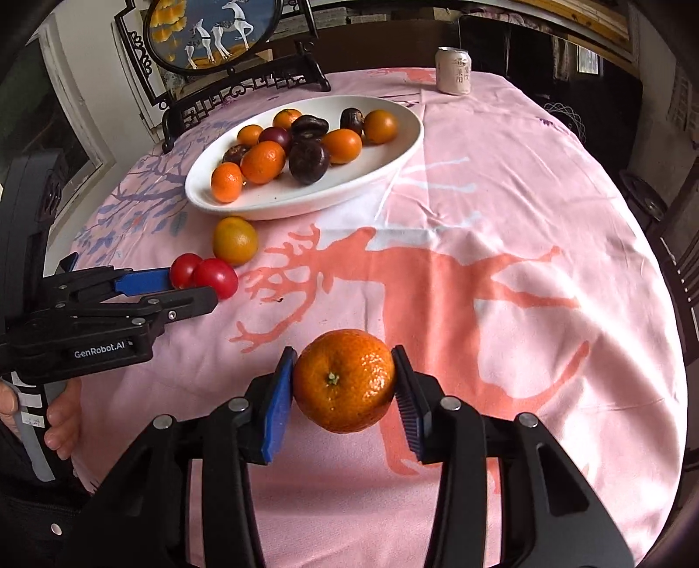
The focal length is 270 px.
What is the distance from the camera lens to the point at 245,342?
160 millimetres

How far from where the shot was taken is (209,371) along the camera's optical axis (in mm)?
151

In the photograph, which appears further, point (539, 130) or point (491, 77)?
point (491, 77)

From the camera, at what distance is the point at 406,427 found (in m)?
0.083

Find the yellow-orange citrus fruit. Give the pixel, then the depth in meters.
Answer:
[235, 240], 0.174 meters

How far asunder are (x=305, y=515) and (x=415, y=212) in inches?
8.19

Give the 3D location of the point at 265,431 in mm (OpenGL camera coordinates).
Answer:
(-24, -44, -70)

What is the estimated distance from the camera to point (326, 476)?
0.351ft

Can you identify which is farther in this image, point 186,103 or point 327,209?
point 186,103

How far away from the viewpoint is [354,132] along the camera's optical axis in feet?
0.773

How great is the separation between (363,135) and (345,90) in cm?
26.4

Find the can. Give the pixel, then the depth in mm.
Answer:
(455, 70), 317 mm

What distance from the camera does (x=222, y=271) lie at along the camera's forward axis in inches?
6.57

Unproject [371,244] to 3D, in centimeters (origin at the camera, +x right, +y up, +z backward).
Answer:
(1.8, 2.8, -18.6)

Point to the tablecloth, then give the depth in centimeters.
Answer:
(503, 219), 17.8 centimeters

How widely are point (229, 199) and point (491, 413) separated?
10.21 inches

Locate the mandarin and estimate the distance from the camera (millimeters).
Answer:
(344, 380), 94 millimeters

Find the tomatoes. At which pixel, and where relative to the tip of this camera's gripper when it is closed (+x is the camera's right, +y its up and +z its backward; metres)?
[204, 273], offset (-0.095, 0.044, -0.033)

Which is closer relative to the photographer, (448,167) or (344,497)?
(344,497)

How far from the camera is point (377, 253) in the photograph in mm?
181

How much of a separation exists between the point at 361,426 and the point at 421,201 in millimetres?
171

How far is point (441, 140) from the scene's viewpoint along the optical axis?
0.253 metres
